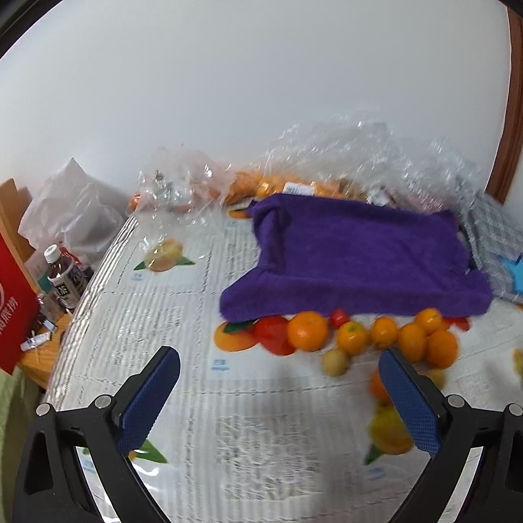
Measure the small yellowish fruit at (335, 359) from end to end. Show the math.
Actual size ≈ 2.6 cm
Edge pixels: (329, 376), (340, 350)
Size in pixels = √((340 − 329)² + (376 − 350)²) = 28 px
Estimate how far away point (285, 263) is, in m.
0.322
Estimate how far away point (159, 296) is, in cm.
27.3
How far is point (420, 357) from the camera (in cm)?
21.5
